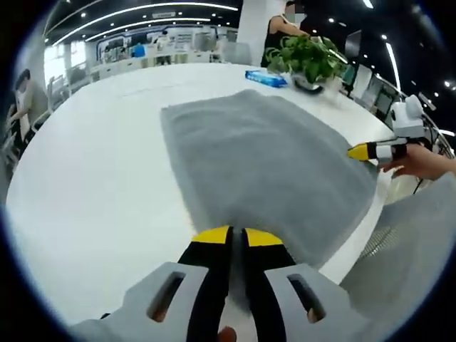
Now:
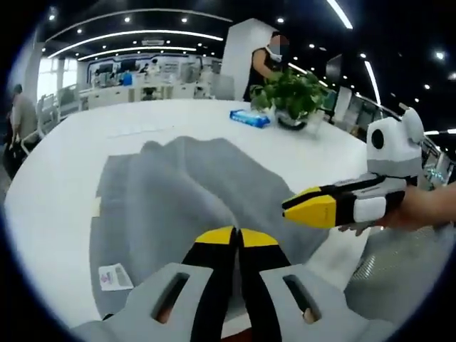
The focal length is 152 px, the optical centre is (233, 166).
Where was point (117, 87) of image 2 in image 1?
[129, 59]
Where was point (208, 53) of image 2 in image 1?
[223, 23]
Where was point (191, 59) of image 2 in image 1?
[205, 29]
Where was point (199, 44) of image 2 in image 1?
[214, 14]
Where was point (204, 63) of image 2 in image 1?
[219, 32]
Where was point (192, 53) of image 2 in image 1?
[206, 23]
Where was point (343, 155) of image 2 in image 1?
[359, 124]
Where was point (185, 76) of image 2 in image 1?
[200, 45]
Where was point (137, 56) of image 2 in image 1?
[148, 29]
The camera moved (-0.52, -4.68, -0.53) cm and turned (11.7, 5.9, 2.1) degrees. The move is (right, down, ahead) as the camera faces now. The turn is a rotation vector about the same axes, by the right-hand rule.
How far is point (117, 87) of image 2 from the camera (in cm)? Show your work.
Same point in image 1: (129, 59)
Lens distortion: too large to triangulate
Estimated depth ≈ 174.8 cm
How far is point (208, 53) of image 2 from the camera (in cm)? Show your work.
Same point in image 1: (223, 23)
Lens distortion: too large to triangulate
Estimated depth ≈ 449.0 cm
